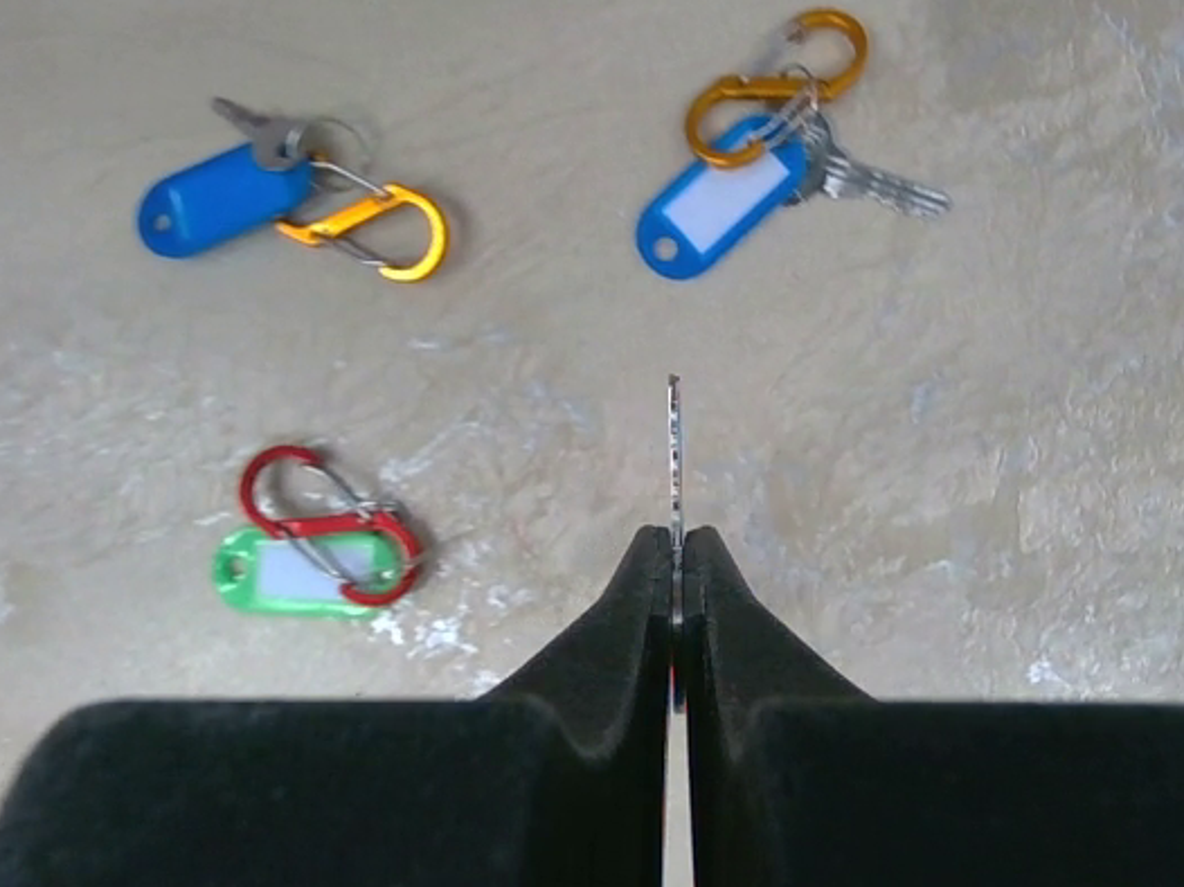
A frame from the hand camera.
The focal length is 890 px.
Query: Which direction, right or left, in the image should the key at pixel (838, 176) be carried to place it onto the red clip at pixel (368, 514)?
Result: Left
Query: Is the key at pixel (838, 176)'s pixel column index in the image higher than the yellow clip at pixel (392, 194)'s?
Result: Yes
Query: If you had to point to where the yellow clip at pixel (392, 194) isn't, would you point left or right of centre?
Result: Right
